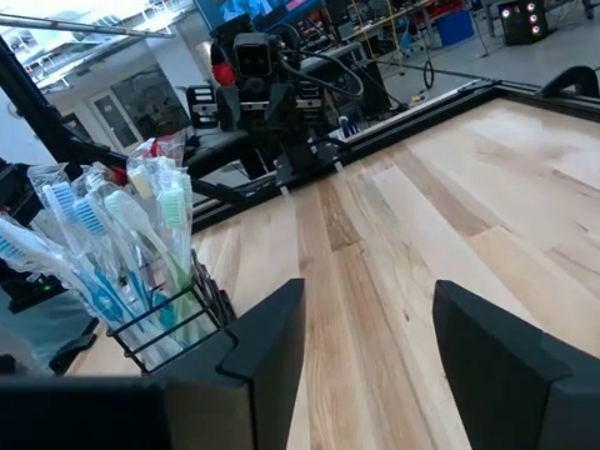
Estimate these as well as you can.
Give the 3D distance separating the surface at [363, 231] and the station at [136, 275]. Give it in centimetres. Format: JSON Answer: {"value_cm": 27.0}
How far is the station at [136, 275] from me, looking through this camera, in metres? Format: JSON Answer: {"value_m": 0.318}
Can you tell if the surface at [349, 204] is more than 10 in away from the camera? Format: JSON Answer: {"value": true}
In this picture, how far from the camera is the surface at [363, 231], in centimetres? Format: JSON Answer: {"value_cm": 49.4}
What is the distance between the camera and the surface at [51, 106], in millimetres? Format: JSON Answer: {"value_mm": 695}
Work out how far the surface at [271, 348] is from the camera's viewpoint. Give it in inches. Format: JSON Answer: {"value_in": 2.8}
